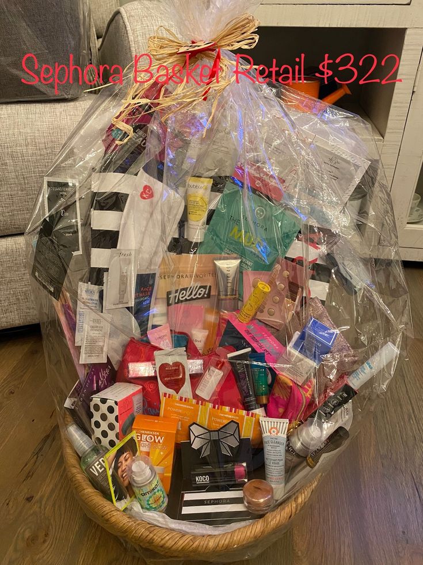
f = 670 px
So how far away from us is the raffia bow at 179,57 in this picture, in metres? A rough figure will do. 1.10
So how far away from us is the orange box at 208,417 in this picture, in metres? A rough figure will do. 1.08
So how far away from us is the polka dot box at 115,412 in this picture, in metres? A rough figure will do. 1.06
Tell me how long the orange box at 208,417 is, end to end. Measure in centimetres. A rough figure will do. 16
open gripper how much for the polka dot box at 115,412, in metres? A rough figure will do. 0.08
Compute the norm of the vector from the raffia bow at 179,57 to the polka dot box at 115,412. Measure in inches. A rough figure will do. 23
